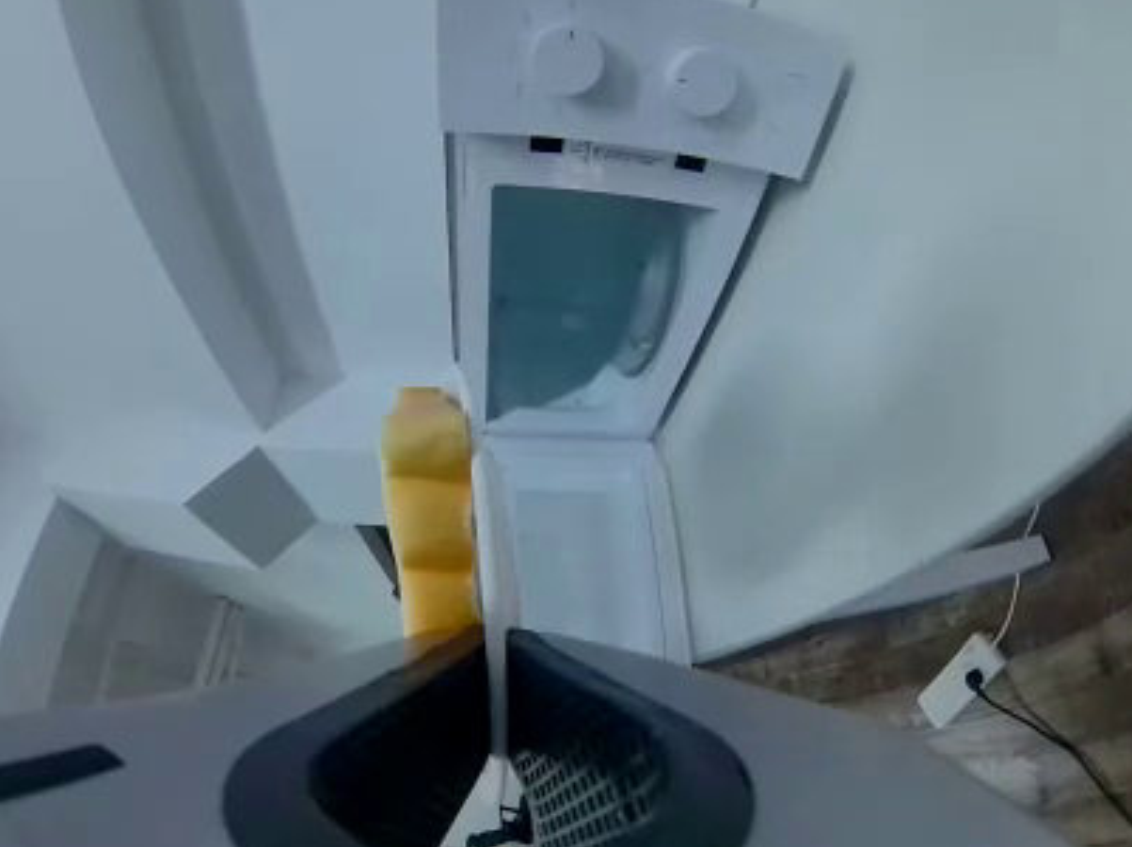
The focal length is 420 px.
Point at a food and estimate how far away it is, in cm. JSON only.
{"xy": [430, 509], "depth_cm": 10.1}
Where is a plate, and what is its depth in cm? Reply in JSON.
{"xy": [492, 583], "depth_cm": 9.9}
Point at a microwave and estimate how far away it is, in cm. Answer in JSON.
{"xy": [591, 303], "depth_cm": 63.7}
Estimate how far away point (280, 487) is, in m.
0.961
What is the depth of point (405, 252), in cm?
69.1
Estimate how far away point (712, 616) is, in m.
0.363
